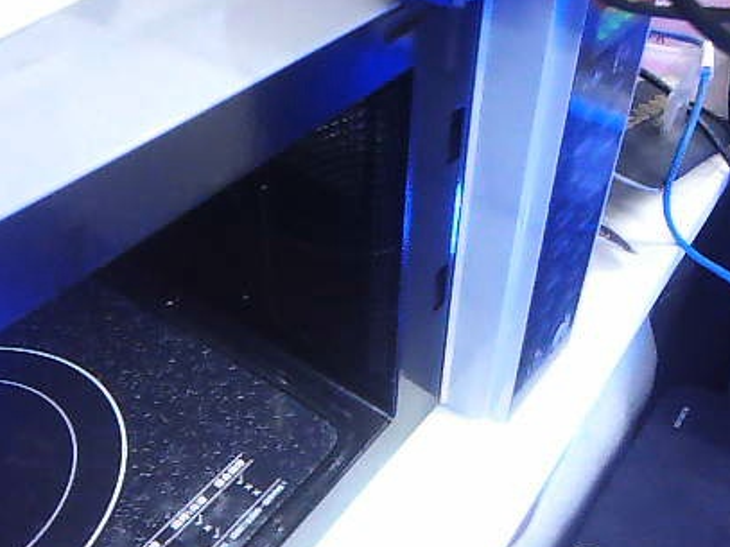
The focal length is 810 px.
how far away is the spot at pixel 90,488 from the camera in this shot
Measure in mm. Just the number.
354
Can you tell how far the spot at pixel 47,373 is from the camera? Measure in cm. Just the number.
40.1
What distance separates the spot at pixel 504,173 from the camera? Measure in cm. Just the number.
31.6
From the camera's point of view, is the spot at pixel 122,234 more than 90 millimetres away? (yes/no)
yes
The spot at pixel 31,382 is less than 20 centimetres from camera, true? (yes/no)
no
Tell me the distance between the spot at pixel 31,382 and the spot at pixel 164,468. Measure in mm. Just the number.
87
